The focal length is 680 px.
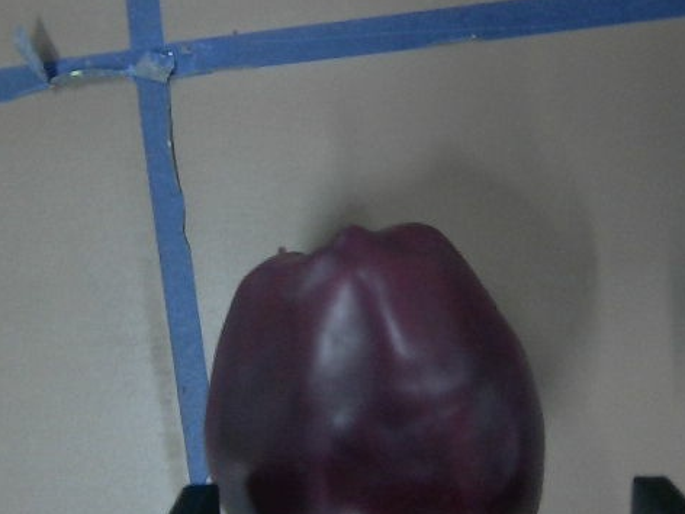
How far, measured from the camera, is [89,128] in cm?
20.2

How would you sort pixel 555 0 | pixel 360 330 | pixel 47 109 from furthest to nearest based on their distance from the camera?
pixel 47 109 > pixel 555 0 > pixel 360 330

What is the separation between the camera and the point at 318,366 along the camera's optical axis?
0.464ft

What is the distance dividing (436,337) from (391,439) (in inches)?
0.89

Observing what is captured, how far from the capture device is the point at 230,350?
16.1 centimetres

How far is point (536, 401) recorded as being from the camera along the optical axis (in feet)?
0.51

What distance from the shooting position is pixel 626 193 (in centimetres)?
18.3

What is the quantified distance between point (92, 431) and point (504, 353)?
0.14m

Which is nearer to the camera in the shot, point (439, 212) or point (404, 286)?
point (404, 286)

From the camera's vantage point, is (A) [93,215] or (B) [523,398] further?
(A) [93,215]

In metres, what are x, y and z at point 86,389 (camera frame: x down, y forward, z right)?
(0.042, 0.216, -0.080)

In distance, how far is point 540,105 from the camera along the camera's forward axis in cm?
18.3

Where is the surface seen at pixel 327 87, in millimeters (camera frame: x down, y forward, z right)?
(-48, 191, -4)

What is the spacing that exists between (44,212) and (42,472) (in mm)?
84

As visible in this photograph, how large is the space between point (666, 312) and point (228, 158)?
132 mm

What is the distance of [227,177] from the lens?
0.20 m

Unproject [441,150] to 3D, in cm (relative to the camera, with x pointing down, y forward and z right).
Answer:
(-3.0, 18.8, 2.8)

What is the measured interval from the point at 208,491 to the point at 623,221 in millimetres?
128

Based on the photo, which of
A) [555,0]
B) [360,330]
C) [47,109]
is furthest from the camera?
[47,109]

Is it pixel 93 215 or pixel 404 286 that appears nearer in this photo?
pixel 404 286

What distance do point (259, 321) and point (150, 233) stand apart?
0.07 metres

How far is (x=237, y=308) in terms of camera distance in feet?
0.54

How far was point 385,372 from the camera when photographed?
0.14 m
